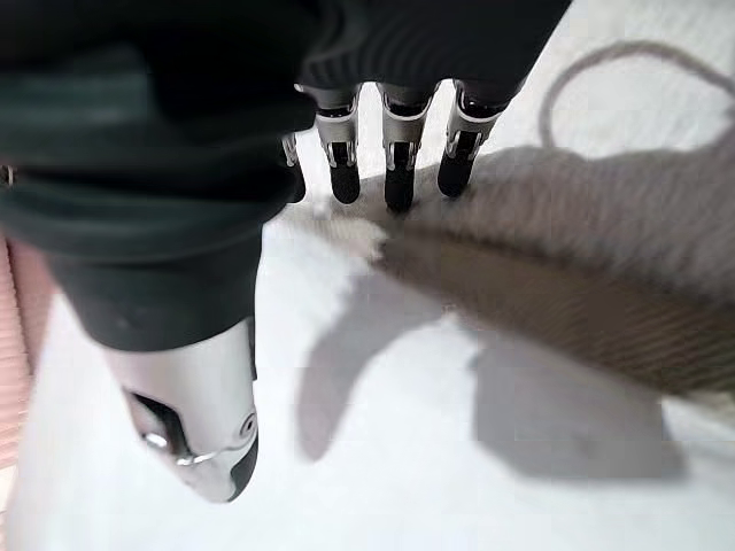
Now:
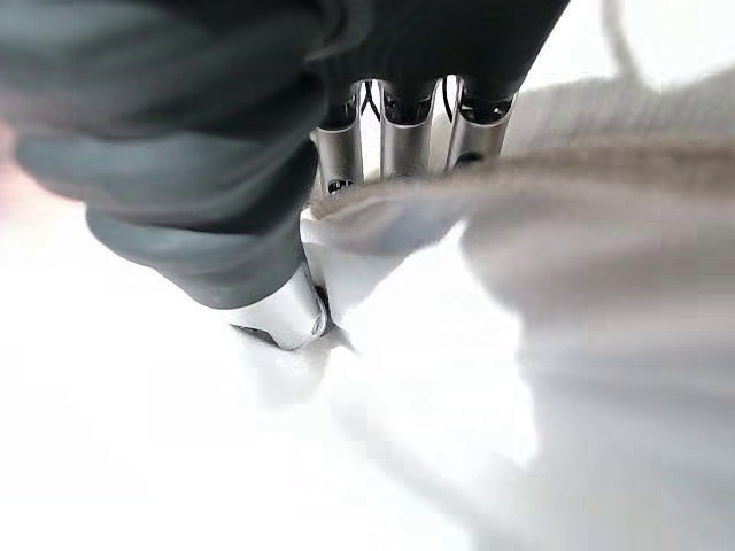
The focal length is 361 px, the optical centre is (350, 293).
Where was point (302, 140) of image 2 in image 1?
on the gripper
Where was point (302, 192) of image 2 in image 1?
on the gripper
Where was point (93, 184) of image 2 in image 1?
moved
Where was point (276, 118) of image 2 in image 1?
on the gripper
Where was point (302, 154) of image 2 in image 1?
on the gripper
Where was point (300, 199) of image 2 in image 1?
on the gripper
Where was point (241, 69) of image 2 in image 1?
on the gripper
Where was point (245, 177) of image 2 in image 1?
on the gripper
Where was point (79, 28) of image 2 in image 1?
out of view
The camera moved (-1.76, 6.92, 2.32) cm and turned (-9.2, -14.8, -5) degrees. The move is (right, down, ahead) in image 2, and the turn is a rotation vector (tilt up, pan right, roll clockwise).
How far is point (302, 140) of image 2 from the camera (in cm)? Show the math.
Same point in image 1: it moves with the camera, so can't triangulate
Depth: about 6.0 cm
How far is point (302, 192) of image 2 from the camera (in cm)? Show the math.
Same point in image 1: it moves with the camera, so can't triangulate
Depth: about 6.8 cm
